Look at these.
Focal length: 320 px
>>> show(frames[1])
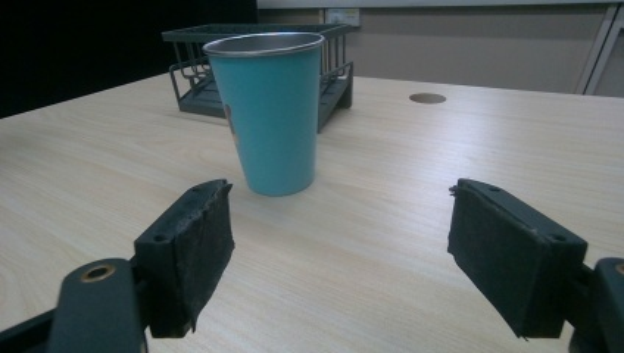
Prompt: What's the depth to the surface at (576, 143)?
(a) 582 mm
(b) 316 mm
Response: b

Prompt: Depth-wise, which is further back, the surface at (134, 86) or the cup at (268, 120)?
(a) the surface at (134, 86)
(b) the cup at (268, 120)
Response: a

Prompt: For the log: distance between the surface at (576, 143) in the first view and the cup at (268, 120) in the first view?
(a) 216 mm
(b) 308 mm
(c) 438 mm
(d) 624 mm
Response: b

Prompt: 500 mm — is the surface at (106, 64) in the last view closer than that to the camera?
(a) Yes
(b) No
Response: b

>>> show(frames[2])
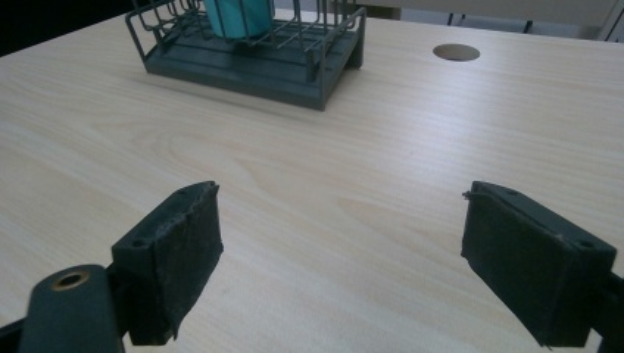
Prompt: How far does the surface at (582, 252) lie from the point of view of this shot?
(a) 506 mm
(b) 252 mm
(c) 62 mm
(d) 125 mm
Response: c

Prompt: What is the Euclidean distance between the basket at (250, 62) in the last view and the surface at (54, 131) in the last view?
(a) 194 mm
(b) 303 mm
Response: a

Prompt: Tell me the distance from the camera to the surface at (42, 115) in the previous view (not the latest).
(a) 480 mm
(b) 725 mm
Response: a

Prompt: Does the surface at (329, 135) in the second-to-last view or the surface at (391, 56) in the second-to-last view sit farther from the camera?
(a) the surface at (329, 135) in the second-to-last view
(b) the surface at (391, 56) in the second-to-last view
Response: b

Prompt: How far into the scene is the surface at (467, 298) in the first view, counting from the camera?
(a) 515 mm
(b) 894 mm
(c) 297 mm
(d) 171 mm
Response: d

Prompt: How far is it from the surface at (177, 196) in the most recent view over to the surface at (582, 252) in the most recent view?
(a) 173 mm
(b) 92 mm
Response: b

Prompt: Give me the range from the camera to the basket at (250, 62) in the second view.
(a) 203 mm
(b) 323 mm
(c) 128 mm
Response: b

